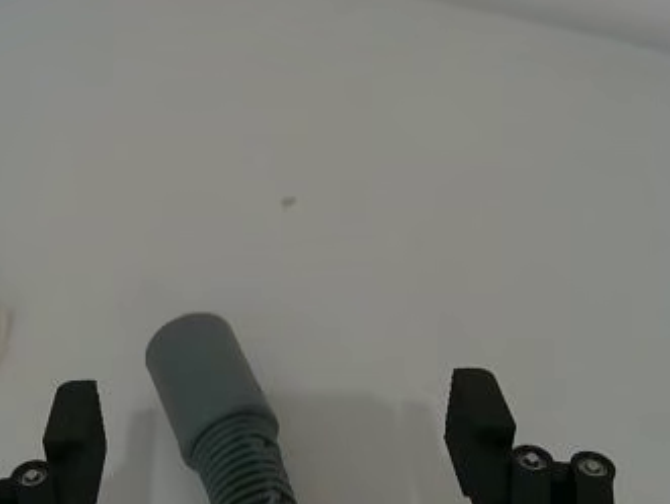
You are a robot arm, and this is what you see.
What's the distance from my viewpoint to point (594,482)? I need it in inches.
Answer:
Around 5.8 in
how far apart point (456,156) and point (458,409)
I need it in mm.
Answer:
Around 138 mm
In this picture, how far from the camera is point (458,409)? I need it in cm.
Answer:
Around 16.6 cm
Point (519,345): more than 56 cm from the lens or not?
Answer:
No
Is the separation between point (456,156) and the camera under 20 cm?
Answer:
No
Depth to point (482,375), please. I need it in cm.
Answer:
Around 17.2 cm
